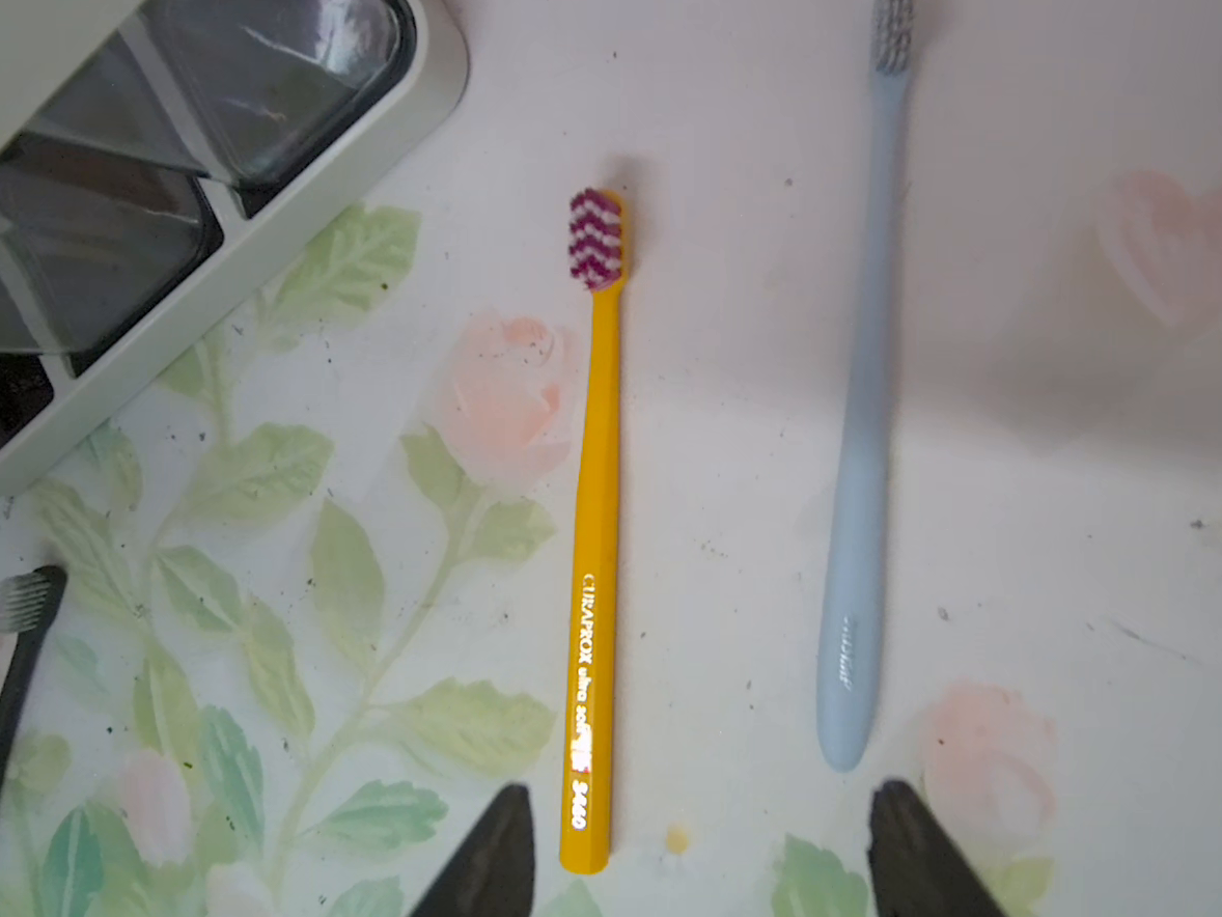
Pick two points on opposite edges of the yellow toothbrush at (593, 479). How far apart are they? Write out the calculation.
True size: about 17.6 cm
Opposite edges: (587, 874), (599, 190)
Size in pixels = sqrt((599 - 587)^2 + (874 - 190)^2) = 684 px
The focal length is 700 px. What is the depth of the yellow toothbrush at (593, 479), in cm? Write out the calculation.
Depth = focal length * true size / size in pixels = 700 * 17.6 / 684 = 18.0 cm
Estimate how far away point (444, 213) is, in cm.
20.5
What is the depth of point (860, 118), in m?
0.18
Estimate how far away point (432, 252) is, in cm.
20.6
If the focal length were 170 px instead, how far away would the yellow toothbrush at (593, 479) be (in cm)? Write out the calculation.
Depth = focal length * true size / size in pixels = 170 * 17.6 / 684 = 4.4 cm
